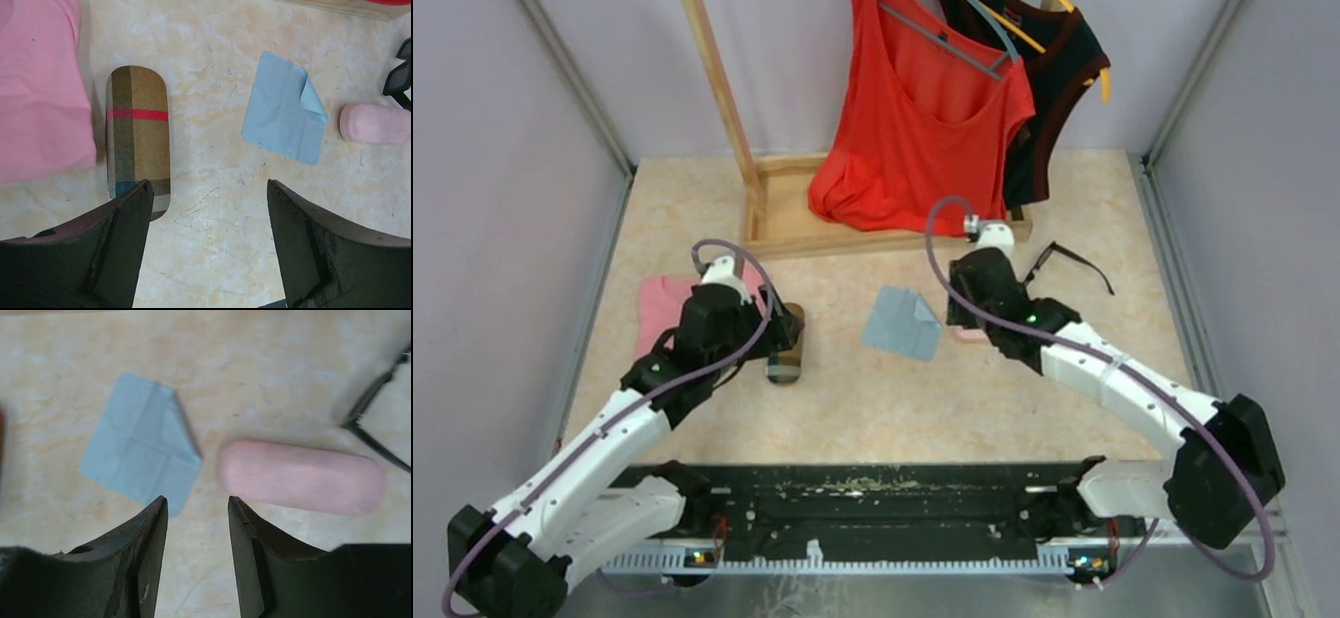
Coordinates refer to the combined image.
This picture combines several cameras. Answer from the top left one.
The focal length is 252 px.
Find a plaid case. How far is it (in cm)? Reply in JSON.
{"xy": [138, 138], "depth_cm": 24.1}
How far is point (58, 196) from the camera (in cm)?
24.5
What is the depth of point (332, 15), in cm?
40.8
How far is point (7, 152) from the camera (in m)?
0.208
